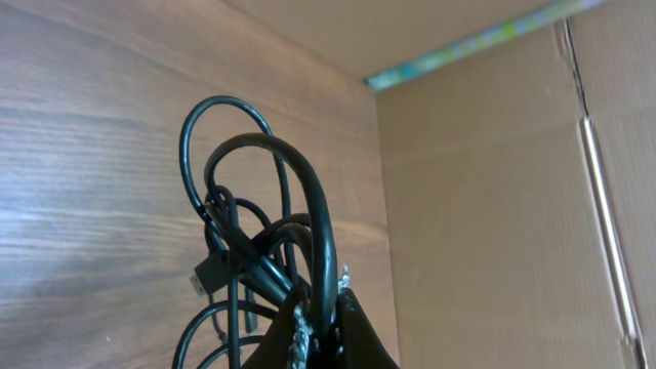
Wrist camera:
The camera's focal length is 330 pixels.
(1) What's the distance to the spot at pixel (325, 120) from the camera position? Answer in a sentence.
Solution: The camera is separated from the spot at pixel (325, 120) by 735 mm.
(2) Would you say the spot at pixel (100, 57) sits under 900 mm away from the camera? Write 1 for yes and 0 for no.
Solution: 1
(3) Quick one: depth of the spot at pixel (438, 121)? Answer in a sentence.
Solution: Relative to the camera, the spot at pixel (438, 121) sits at a depth of 801 mm.
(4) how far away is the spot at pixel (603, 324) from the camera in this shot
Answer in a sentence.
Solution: The camera sees the spot at pixel (603, 324) at a depth of 562 mm.
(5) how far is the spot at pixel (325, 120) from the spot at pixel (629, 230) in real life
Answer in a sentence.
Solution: The distance separating the spot at pixel (629, 230) and the spot at pixel (325, 120) is roughly 586 mm.
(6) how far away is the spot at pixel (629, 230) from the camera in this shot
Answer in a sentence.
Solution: Measured from the camera, the spot at pixel (629, 230) is 553 mm away.
